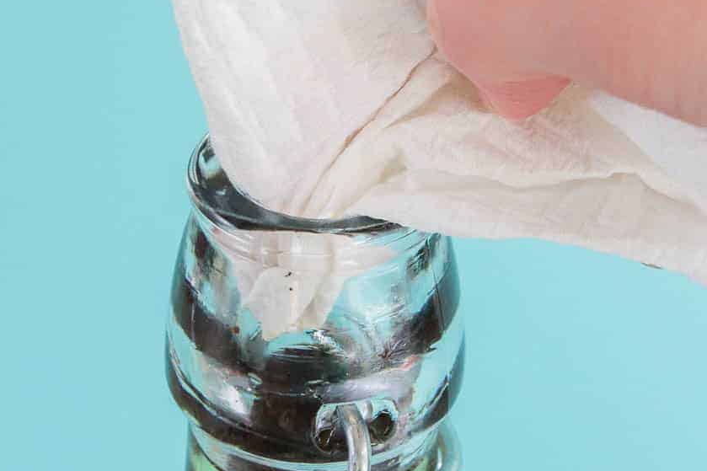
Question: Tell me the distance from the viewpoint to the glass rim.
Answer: 0.200 m.

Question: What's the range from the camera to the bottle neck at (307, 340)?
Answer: 0.204 m.

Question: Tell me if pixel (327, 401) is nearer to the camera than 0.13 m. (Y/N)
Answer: N.

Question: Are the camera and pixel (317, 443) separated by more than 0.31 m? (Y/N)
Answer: N.

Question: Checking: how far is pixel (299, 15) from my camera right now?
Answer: 0.180 m.

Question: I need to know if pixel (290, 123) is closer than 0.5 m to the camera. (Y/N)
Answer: Y.

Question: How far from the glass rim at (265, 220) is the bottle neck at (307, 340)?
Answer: 0.015 m.

